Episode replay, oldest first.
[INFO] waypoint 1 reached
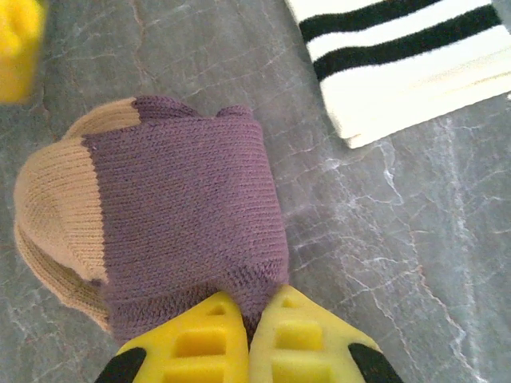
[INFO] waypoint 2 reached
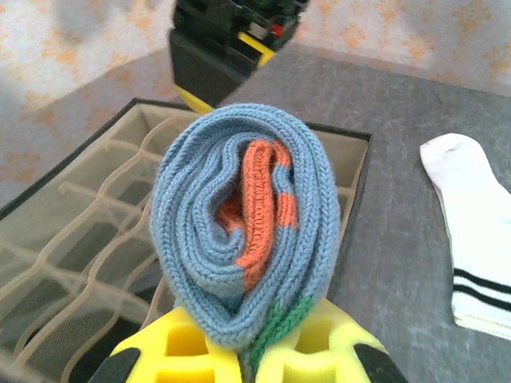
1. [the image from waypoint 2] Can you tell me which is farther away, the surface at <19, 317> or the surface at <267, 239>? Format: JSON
{"result": "surface at <19, 317>"}
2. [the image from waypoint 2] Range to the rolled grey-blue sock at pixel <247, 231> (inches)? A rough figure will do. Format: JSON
{"result_in": 3}
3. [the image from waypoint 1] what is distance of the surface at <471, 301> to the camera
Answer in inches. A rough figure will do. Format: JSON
{"result_in": 4}
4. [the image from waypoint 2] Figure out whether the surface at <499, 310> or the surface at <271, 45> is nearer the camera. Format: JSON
{"result": "surface at <271, 45>"}
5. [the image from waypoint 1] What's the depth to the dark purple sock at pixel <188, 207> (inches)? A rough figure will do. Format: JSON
{"result_in": 4}
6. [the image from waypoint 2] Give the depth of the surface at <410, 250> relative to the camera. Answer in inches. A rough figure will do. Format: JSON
{"result_in": 14}
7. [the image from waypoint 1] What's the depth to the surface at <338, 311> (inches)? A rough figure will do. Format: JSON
{"result_in": 5}
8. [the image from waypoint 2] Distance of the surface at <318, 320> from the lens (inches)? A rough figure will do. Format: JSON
{"result_in": 3}
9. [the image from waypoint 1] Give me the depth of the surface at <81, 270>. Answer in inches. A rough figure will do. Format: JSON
{"result_in": 4}
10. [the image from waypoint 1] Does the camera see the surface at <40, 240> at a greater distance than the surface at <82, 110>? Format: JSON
{"result": false}
